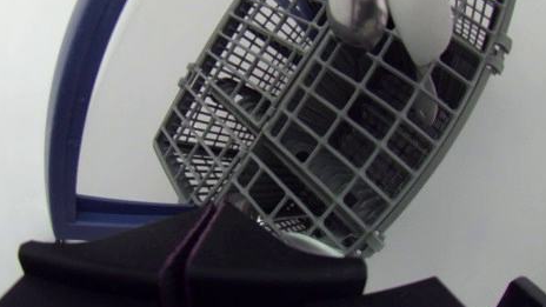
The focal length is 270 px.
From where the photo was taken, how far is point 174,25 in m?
0.385

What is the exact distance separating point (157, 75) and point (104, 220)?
0.365m

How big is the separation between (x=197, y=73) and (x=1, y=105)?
59.5 centimetres

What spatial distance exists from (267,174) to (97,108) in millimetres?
579

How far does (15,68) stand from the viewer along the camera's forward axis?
1.148ft

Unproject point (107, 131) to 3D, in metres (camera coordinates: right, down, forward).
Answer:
(-0.341, -0.044, 0.476)

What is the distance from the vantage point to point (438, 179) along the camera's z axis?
0.185m

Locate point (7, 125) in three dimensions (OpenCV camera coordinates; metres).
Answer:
(-0.621, -0.059, 0.394)

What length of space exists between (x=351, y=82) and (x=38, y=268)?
12.1cm

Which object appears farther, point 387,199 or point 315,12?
point 315,12

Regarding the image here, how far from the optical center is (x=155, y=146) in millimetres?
171

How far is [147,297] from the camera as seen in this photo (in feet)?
0.114

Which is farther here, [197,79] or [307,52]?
[197,79]

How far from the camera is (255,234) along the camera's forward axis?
0.216 ft

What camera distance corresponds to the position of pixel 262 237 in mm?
65

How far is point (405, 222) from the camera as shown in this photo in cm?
19.5

